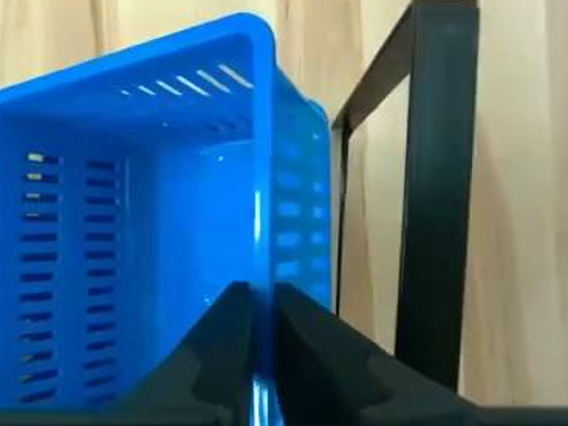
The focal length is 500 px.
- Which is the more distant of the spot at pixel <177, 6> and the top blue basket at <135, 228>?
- The spot at pixel <177, 6>.
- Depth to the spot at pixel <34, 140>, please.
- 18.4 centimeters.
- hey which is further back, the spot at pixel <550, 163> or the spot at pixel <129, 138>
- The spot at pixel <550, 163>.
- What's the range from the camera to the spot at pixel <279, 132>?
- 11.9 centimeters.
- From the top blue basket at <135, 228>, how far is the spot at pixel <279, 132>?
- 12.3 centimeters.
